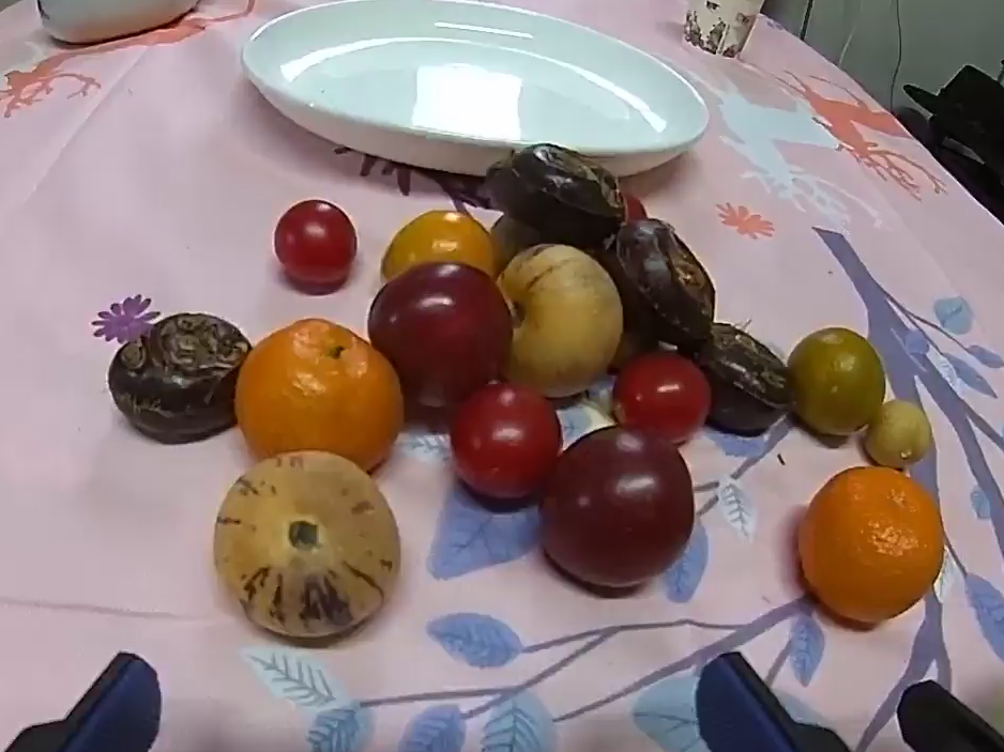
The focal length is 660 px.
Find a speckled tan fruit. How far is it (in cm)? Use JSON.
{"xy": [304, 539], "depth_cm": 13.6}
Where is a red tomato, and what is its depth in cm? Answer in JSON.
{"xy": [506, 433], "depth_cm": 16.6}
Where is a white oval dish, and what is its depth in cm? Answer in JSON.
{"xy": [416, 81], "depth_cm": 33.5}
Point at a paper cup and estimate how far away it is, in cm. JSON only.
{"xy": [726, 3], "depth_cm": 40.6}
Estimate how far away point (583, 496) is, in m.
0.151
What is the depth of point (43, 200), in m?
0.246
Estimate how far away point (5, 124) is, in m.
0.289
